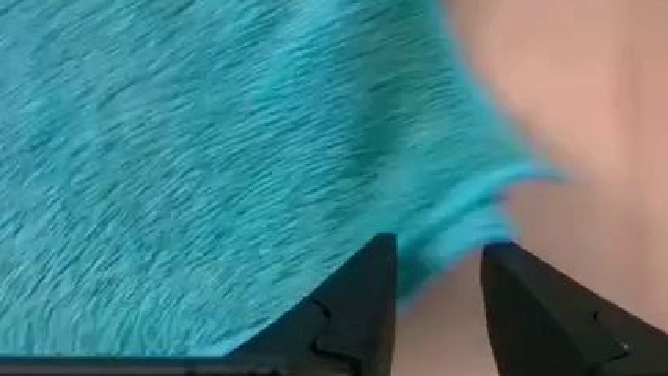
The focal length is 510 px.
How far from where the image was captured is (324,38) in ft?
0.43

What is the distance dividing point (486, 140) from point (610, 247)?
1.72 inches

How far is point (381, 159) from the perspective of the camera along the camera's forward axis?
132 millimetres

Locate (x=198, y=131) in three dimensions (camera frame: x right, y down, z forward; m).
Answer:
(-0.034, -0.015, 0.135)

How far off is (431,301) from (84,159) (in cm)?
9.5

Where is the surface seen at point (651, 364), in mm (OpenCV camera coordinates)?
(36, 20, 54)

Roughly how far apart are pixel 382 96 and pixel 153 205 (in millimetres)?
64

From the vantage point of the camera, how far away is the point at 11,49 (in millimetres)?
139

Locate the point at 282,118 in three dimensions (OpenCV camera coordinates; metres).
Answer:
(-0.013, -0.018, 0.133)

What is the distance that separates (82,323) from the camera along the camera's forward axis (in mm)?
133

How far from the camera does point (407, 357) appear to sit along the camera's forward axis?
12.8 cm

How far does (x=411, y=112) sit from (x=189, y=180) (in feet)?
0.20

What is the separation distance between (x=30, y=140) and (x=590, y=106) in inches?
5.74

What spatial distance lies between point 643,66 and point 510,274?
8.8 cm

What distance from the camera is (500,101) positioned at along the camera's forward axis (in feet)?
0.43

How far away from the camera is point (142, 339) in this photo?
13.3 centimetres

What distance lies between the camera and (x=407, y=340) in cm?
12.8

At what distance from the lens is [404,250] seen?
0.13 metres
